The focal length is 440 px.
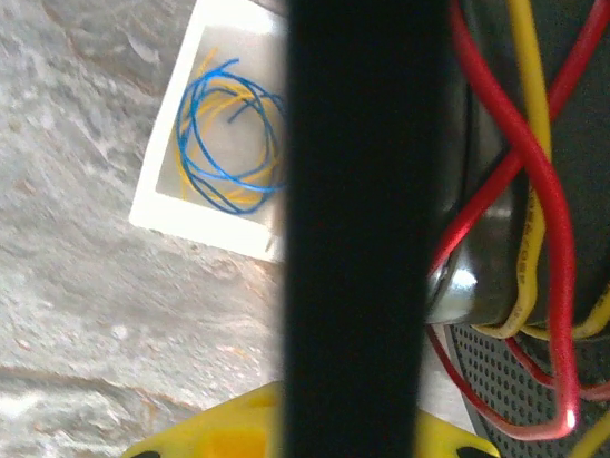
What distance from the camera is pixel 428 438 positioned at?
0.212 ft

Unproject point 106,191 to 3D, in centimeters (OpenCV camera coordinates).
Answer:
(-15.5, -3.0, 33.8)

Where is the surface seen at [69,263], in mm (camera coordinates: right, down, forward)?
(-173, 25, 316)

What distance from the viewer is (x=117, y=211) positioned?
1.109ft

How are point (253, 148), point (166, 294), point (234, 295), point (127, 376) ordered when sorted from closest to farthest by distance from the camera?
point (127, 376) → point (166, 294) → point (234, 295) → point (253, 148)

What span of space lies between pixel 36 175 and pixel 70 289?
0.291ft

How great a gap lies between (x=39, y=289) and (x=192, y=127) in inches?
6.44

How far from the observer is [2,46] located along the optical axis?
0.329m

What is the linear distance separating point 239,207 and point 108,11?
0.667 ft

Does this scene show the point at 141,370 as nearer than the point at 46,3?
Yes

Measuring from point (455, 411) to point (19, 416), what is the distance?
0.373m

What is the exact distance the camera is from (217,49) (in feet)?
1.148

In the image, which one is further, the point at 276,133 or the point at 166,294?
the point at 276,133

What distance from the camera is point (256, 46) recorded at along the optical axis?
0.361 metres

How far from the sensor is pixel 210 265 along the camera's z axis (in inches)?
14.16

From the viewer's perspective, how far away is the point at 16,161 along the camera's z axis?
1.037 feet

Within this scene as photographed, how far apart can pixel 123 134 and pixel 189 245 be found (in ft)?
0.346

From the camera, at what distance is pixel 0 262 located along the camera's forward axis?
0.298m

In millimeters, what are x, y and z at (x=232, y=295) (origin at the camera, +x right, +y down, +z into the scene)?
(-61, 56, 362)

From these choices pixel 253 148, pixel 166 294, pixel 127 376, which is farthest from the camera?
pixel 253 148

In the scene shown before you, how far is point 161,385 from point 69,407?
0.063 meters

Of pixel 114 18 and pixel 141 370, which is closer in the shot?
pixel 141 370

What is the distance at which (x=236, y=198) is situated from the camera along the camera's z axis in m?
0.360
